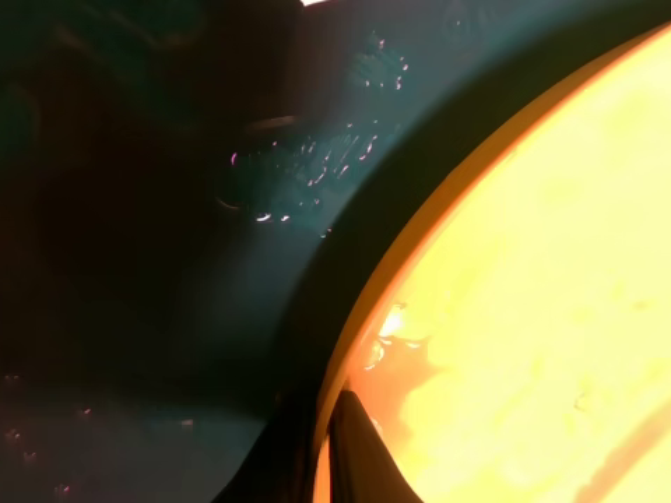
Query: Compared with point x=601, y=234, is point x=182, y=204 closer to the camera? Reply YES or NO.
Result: YES
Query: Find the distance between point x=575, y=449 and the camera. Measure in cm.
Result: About 12.2 cm
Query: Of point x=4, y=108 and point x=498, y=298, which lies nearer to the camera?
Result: Point x=4, y=108
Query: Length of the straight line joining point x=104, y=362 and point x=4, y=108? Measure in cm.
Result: About 4.5 cm
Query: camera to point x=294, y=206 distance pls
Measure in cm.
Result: About 7.8 cm
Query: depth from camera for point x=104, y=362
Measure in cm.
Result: About 8.0 cm
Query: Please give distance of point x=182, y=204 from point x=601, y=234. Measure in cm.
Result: About 8.3 cm
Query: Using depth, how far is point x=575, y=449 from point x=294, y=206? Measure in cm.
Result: About 10.3 cm
